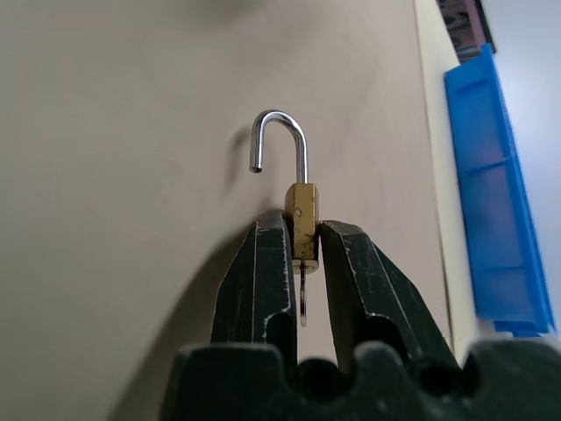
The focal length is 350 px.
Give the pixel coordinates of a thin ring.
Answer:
(303, 298)

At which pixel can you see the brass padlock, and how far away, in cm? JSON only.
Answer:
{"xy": [303, 219], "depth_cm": 10.0}

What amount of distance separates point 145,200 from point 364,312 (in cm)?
5.5

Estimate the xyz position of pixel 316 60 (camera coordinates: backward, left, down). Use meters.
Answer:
(-0.165, -0.019, -0.072)

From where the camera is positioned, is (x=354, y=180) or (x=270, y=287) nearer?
(x=270, y=287)

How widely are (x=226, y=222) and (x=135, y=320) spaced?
37 millimetres

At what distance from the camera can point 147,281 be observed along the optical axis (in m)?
0.078

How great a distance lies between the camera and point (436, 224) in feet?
0.953

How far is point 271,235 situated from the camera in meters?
0.087

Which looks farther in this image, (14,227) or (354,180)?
(354,180)

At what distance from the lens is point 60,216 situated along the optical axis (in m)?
0.068

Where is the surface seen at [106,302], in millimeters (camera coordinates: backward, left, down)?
(-71, 36, 19)

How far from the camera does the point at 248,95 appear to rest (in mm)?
118

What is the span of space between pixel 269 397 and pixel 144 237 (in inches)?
1.86

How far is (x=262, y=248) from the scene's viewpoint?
0.263 feet

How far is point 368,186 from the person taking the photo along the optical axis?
18.0cm

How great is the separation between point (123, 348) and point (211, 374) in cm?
2.9

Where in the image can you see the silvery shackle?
[302,160]

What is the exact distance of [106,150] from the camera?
7.7cm

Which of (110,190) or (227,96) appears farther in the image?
(227,96)
